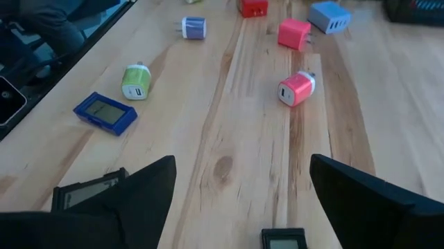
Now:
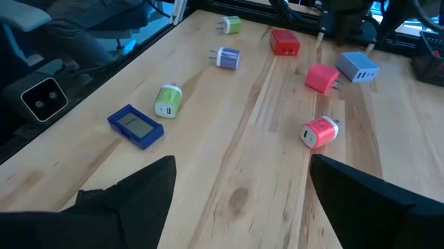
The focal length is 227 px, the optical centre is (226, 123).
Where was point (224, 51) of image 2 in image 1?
[188, 20]
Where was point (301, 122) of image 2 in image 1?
[277, 81]
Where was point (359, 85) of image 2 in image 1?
[333, 35]
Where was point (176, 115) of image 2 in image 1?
[147, 95]
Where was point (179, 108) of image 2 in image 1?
[149, 88]
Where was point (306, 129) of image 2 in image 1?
[283, 87]
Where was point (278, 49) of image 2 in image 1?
[246, 11]
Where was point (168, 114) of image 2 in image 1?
[139, 95]
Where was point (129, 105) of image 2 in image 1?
[95, 93]
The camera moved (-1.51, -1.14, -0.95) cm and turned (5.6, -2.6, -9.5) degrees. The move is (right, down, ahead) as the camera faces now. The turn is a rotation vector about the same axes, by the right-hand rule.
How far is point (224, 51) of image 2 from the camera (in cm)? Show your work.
Match in image 1: (188, 20)
Lens distortion: small
Without the rotation = (188, 20) rotated by (-5.6, 2.6, 9.5) degrees = (215, 42)
Parallax in x = 215 - 224 = -9 px, too small to triangulate
Estimated depth ≈ 38.1 cm
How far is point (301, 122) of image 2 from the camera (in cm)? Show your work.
Match in image 1: (277, 81)
Lens distortion: small
Without the rotation = (277, 81) rotated by (-5.6, 2.6, 9.5) degrees = (292, 113)
Parallax in x = 292 - 301 = -9 px, too small to triangulate
Estimated depth ≈ 32.2 cm
